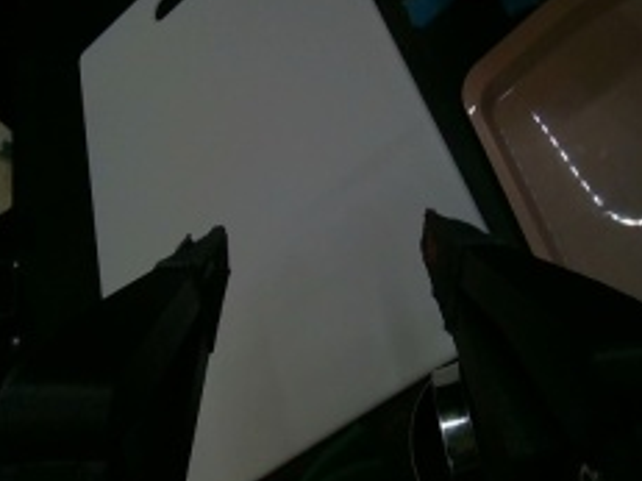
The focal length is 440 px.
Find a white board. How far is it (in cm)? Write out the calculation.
Location: (270, 126)
Edge pixels: (99, 258), (421, 96)
Apparent size = sqrt((421 - 99)^2 + (258 - 96)^2) = 360 px
Physical size: about 26.8 cm
Distance = focal length * physical size / apparent size = 440 * 26.8 / 360 = 32.8 cm
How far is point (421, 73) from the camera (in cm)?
28.2
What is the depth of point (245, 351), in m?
0.28
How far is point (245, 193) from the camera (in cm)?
31.2
